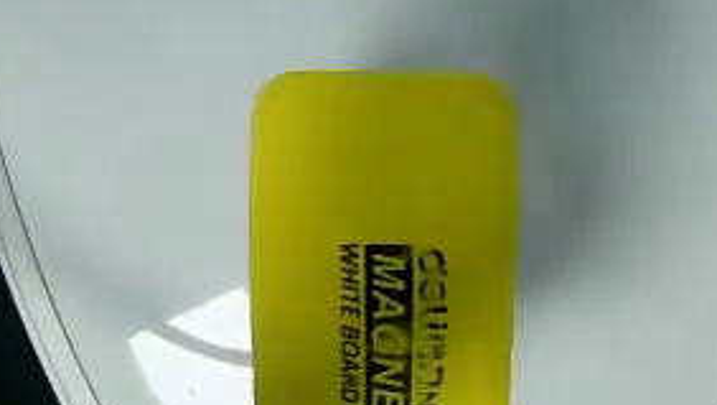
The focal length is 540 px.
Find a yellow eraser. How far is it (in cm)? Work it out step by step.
Position in the image: (385, 171)
Opposite edges: (254, 337), (508, 341)
Size in the image = √((508 − 254)² + (341 − 337)²) = 254 px
Actual size ≈ 4.3 cm
Depth = focal length × actual size ÷ size in the image = 540 × 4.3 ÷ 254 = 9.1 cm
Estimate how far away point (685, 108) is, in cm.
18.5
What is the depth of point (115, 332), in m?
0.178
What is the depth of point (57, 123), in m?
0.172
